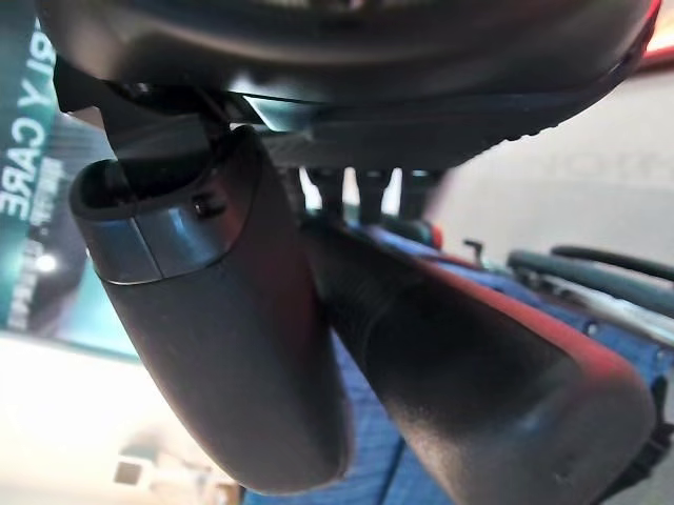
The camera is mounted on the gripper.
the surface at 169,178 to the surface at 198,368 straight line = 3.8 cm.
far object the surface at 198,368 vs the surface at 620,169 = The surface at 620,169.
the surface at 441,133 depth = 6.7 cm.
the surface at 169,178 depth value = 5.6 cm.
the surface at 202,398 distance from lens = 6.7 cm.
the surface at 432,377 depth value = 6.5 cm.
